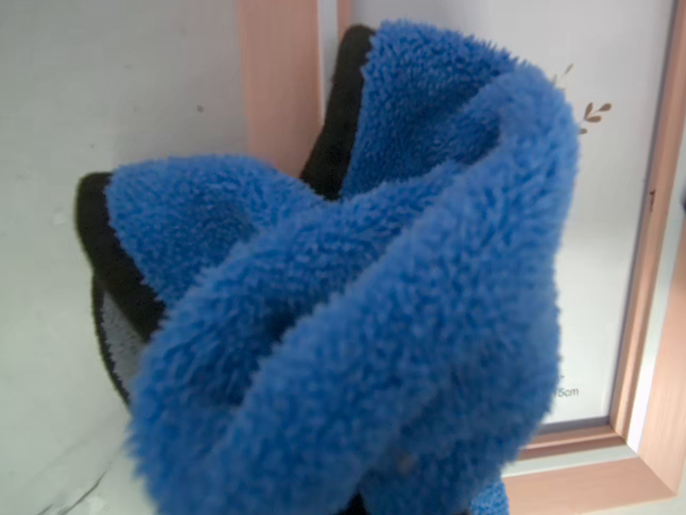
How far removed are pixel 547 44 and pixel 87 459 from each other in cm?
19.5

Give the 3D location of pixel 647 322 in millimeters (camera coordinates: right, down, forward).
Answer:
(110, 22, 115)

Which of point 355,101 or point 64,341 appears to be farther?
point 64,341

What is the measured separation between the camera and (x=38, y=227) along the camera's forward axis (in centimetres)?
12.0

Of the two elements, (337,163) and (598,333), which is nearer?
(337,163)

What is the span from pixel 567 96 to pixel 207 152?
4.26 inches

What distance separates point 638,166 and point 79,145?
0.552 feet

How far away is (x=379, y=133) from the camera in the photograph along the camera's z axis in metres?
0.081

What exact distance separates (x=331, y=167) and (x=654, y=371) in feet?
0.452

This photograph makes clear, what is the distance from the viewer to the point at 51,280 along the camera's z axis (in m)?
0.125

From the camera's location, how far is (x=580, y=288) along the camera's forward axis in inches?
4.56

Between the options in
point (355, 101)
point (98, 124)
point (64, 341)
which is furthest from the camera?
point (64, 341)

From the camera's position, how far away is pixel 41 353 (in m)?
0.133

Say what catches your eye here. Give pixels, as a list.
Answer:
- bunched blue cloth (360,267)

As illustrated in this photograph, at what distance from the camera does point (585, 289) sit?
11.6 cm

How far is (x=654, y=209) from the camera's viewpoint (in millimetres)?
104

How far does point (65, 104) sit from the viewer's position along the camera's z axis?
109 millimetres

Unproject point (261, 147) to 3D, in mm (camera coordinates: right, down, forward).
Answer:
(-21, -28, 101)
